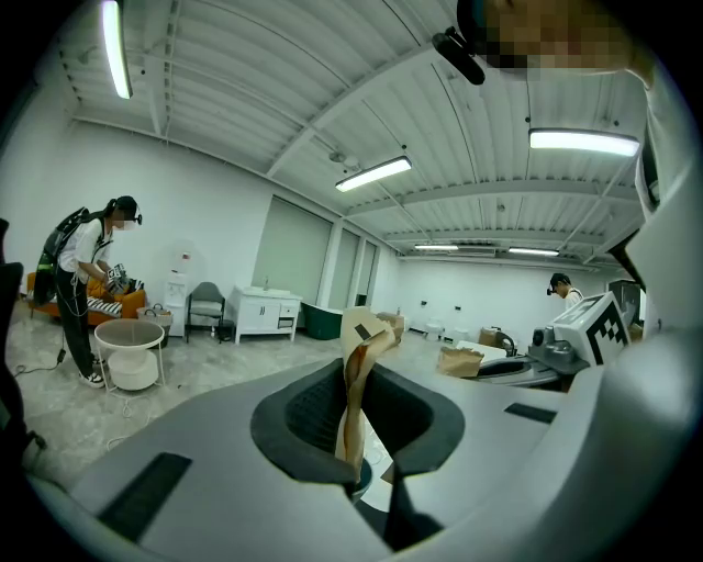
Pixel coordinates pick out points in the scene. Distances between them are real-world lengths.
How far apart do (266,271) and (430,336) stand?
16.585ft

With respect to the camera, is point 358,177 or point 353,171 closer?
point 358,177

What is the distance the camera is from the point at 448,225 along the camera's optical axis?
3.865 metres

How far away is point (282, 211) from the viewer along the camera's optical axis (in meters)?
3.153

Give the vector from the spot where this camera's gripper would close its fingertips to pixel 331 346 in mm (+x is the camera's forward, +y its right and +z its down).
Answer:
(2987, -435, 1237)

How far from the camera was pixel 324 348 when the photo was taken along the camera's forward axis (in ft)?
9.578

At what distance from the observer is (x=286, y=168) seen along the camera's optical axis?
102.86 inches

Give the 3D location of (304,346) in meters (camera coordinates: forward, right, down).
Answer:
(2.825, -0.872, 1.197)

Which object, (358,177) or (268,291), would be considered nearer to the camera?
(358,177)

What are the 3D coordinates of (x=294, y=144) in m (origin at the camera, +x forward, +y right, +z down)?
(1.744, -0.757, -1.775)

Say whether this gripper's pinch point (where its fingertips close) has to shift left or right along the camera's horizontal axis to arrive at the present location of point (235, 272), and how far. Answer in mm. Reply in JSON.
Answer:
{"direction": "left", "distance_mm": 2048}

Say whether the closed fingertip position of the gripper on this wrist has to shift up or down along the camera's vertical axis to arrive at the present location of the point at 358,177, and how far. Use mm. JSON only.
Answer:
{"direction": "up", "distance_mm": 1517}

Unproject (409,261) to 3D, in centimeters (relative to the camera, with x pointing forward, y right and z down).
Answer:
(610.2, 212.5, -70.4)

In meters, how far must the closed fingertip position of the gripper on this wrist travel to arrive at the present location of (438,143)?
2.606

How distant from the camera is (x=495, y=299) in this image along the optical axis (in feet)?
13.983

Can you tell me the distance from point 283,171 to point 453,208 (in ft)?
11.466

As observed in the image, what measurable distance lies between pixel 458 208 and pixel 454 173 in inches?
43.74

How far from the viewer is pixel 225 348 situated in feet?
6.487

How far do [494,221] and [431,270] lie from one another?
2811 millimetres

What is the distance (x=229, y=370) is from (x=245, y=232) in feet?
7.323

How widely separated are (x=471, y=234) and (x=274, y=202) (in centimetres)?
471.9

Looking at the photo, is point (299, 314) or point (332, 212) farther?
point (332, 212)

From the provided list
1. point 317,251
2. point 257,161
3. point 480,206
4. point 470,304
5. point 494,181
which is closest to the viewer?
point 494,181

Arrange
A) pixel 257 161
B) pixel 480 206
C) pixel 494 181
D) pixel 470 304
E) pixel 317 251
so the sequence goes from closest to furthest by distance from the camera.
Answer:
pixel 494 181
pixel 257 161
pixel 480 206
pixel 317 251
pixel 470 304

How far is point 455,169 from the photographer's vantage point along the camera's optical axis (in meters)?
2.003

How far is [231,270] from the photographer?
2.483m

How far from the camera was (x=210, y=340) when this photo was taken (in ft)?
6.603
